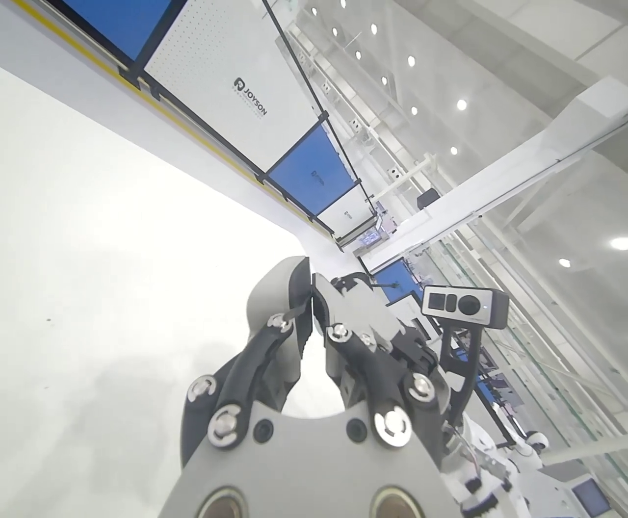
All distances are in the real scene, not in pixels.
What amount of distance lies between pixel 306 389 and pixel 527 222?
4.84 metres

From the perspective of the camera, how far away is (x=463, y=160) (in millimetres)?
3820

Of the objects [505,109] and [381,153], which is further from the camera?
[381,153]

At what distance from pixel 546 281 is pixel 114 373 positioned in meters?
5.45

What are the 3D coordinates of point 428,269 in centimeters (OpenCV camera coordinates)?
(235.4, -10.3, 438.9)

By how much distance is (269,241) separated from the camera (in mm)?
586

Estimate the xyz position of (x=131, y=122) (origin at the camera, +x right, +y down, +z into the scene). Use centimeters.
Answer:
(-95.1, -82.0, 117.8)

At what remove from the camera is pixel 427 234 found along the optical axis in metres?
3.12

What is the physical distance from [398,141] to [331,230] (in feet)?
8.18

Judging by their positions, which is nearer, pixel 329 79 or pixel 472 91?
pixel 472 91

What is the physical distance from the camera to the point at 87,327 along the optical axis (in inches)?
7.18

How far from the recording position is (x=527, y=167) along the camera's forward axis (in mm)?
2329

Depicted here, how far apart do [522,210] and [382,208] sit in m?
2.14

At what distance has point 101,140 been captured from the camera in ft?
0.98

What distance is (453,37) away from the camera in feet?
9.40

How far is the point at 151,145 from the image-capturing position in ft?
4.05

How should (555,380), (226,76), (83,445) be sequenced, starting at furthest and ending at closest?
(555,380) → (226,76) → (83,445)

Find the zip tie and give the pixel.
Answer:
[298,311]
